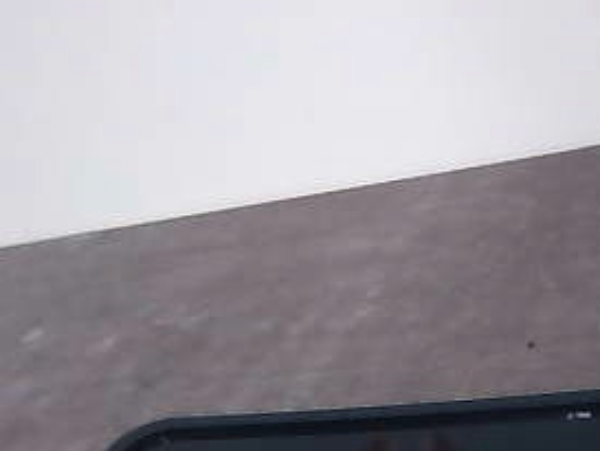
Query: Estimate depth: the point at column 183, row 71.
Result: 82.8 centimeters.
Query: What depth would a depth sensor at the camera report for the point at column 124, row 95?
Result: 85.7 centimeters.
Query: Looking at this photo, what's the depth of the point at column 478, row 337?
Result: 50.9 centimeters.
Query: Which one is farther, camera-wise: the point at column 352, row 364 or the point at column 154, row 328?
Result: The point at column 154, row 328.
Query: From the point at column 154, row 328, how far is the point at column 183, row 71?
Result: 25.5 centimeters.
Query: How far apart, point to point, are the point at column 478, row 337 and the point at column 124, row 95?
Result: 45.4 centimeters.
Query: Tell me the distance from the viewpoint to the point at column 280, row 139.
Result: 82.5 centimeters.
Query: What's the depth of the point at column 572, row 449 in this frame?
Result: 38.9 centimeters.
